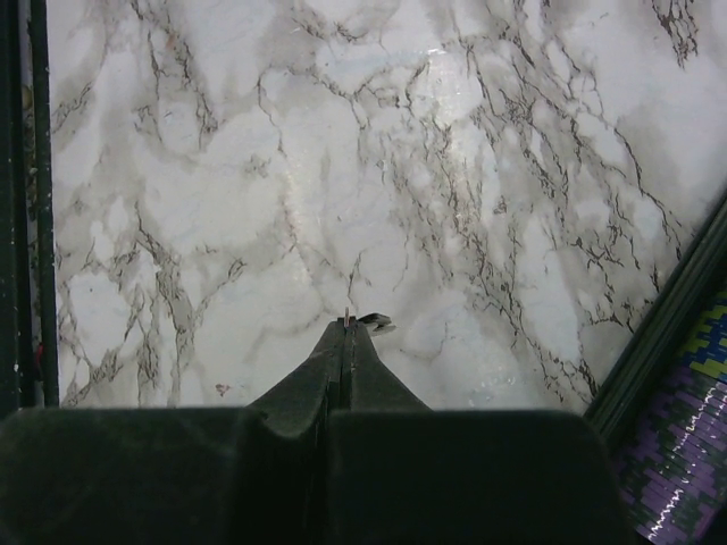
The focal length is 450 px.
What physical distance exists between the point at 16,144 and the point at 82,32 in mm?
87

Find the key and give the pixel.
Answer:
[375,324]

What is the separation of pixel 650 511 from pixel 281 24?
1.009 feet

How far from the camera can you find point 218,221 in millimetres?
263

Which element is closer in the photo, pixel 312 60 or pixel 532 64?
pixel 532 64

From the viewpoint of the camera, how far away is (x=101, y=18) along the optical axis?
0.957 ft

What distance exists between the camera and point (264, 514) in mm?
46

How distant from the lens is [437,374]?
23.3 centimetres

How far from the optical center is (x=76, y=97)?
289mm

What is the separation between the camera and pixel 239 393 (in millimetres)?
250

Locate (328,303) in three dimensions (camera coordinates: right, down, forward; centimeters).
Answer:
(-2.1, 1.6, 24.6)

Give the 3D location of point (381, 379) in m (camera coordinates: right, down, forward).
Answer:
(0.003, 0.022, 0.096)

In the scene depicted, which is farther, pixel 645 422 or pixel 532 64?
pixel 532 64

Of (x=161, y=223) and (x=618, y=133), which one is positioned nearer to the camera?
(x=618, y=133)

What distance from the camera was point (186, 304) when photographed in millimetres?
261

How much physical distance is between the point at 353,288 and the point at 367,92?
0.370 ft

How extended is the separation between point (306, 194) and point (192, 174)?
7.4 centimetres

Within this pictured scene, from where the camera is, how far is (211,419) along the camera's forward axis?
34 mm
